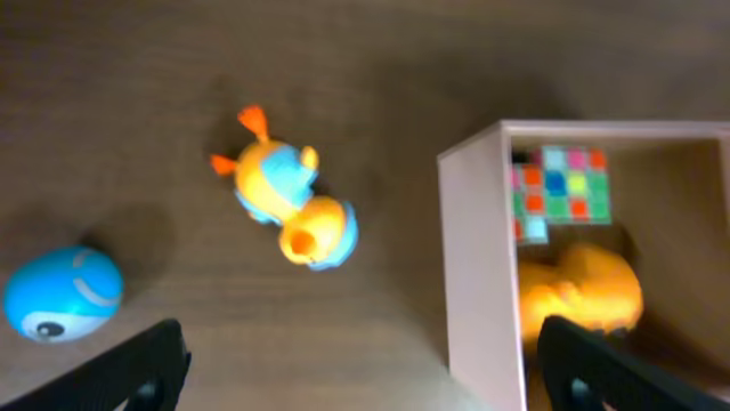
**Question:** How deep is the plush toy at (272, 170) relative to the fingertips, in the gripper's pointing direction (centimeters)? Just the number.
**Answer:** 16.2

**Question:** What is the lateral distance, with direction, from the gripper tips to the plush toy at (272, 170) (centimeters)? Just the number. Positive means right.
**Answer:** -6.2

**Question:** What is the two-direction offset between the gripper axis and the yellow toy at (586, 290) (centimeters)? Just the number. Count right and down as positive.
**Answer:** (16.1, 10.1)

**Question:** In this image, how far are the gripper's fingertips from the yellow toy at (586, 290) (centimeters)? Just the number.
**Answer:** 23.8

